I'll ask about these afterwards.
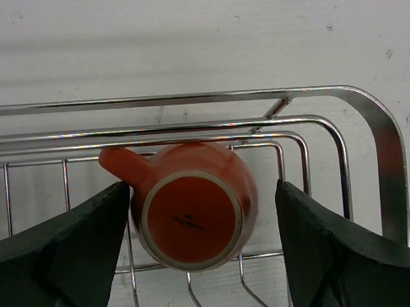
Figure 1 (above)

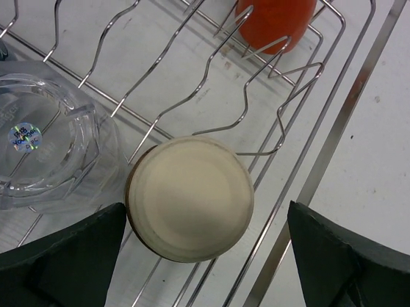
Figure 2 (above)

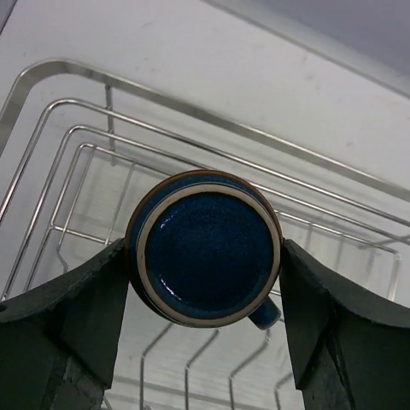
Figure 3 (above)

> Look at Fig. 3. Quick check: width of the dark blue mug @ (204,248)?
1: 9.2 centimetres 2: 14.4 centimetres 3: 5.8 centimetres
3: 5.8 centimetres
